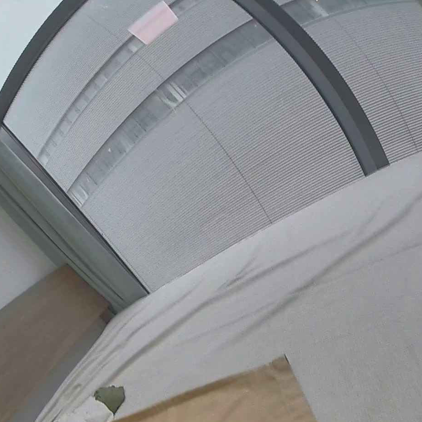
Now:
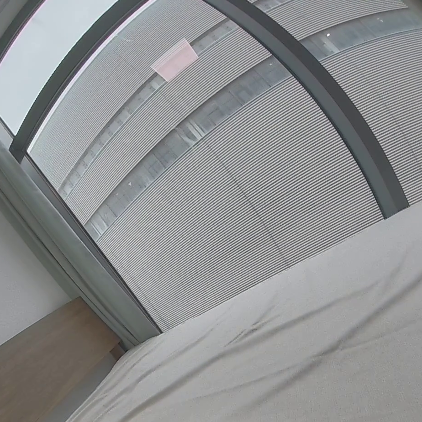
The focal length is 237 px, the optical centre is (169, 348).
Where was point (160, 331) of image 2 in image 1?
[147, 292]
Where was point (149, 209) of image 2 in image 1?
[132, 172]
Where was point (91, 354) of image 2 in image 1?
[82, 319]
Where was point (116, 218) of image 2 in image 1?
[97, 184]
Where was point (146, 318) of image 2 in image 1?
[134, 280]
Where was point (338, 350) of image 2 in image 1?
[313, 286]
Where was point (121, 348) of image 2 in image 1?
[111, 311]
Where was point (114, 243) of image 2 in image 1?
[99, 208]
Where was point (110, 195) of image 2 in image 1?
[92, 161]
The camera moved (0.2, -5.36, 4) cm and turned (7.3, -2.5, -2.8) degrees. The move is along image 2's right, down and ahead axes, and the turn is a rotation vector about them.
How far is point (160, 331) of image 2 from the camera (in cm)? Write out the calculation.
In image 1: (147, 292)
Lens distortion: small
Corrected for the turn = (147, 292) rotated by (-7.3, 2.5, 2.8) degrees = (160, 322)
Disparity in y = 322 - 331 = -9 px, too small to triangulate
Estimated depth: about 141.5 cm
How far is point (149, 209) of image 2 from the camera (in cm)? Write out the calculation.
In image 1: (132, 172)
Lens distortion: too large to triangulate
Estimated depth: about 110.2 cm
